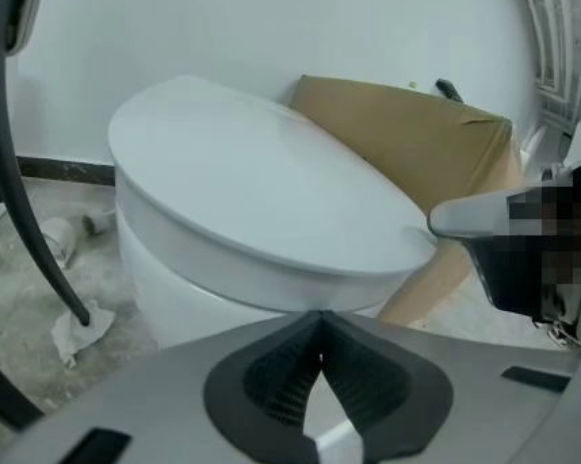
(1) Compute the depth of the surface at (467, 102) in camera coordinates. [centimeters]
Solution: 106.3cm.
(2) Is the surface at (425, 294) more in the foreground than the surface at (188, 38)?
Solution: Yes.
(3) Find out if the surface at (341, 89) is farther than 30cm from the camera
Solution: Yes.
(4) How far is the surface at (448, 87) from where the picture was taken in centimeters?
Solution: 85.6cm.
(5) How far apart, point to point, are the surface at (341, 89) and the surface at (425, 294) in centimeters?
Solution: 57.5cm.
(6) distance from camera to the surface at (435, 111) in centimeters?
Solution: 26.4cm.
